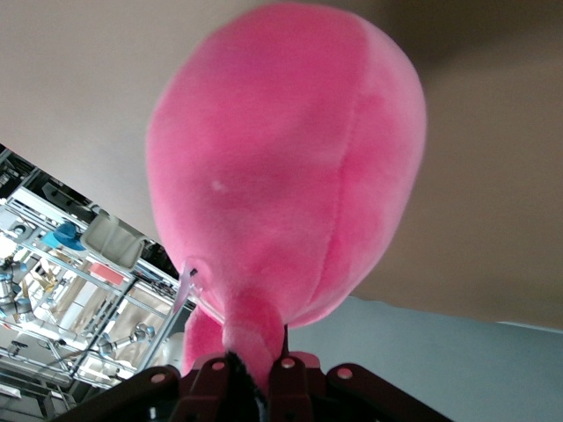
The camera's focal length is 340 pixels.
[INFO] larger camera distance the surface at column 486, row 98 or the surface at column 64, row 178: the surface at column 64, row 178
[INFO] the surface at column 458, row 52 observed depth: 12 in
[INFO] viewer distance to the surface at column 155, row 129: 6 in
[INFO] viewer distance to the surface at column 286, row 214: 5 in
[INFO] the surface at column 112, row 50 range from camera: 20 in
